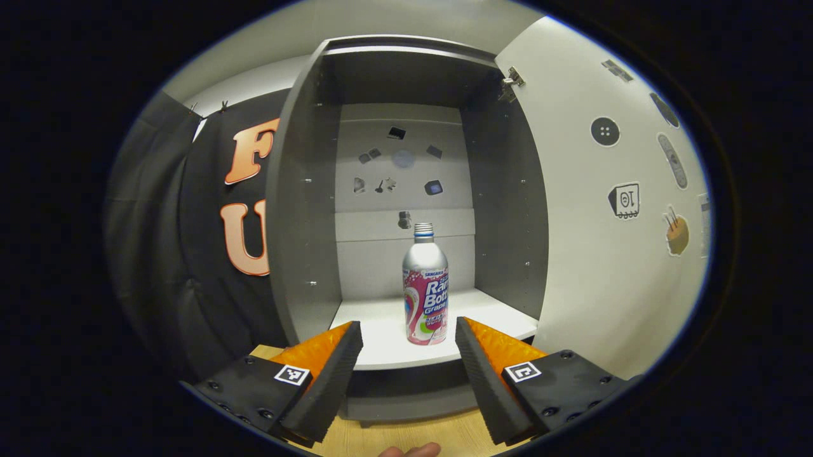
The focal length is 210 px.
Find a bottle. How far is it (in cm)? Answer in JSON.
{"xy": [424, 265], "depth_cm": 25.8}
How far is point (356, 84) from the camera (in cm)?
36.5
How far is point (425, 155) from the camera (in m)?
0.52
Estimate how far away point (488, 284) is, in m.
0.46
